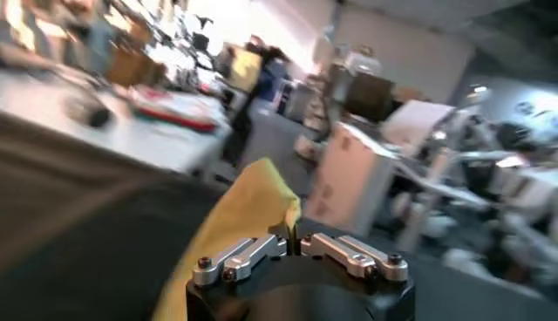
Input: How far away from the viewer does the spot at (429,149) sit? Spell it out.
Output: three hundred eight centimetres
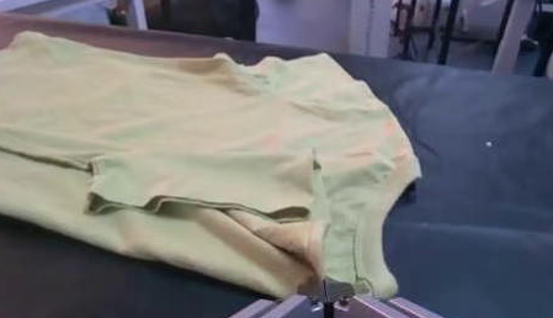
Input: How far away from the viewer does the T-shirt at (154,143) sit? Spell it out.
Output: thirty-nine centimetres
